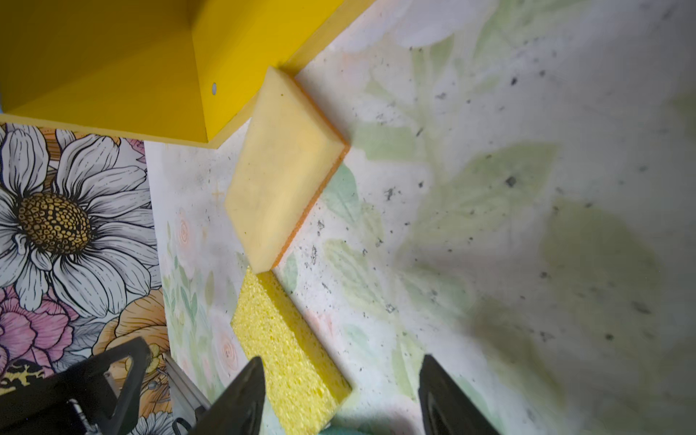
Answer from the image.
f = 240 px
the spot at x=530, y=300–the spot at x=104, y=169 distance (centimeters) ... 65.5
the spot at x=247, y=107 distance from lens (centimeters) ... 19.3
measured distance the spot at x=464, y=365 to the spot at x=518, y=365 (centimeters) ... 2.1
